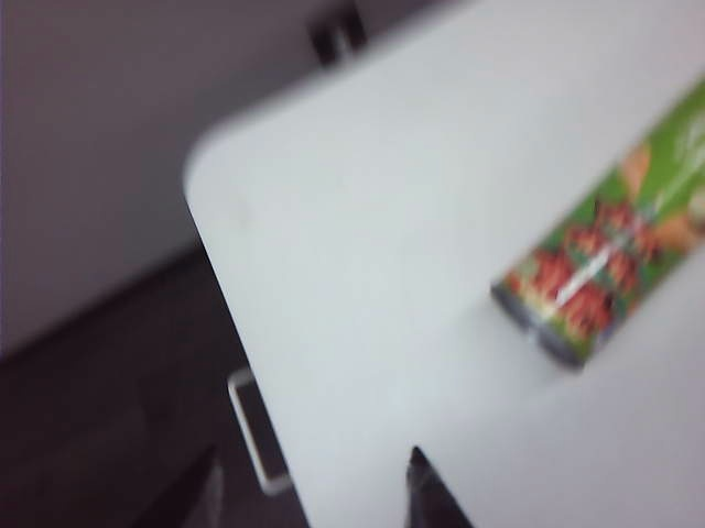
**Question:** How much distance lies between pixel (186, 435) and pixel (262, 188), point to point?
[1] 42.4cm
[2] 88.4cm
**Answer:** [2]

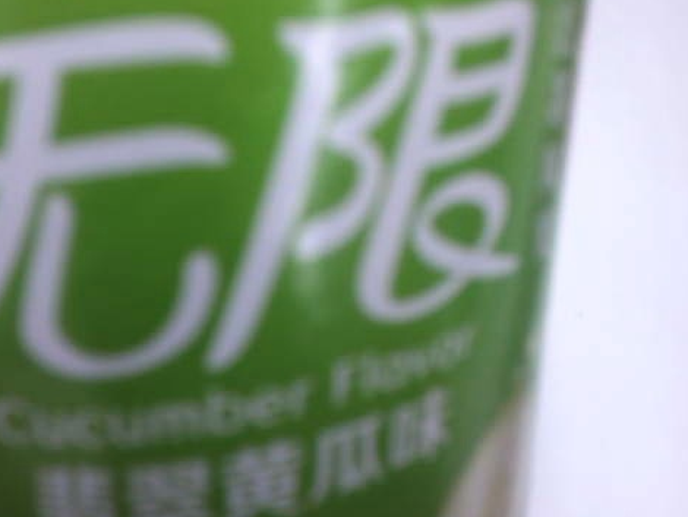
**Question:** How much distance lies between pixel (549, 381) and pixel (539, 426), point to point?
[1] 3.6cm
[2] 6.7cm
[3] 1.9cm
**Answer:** [3]

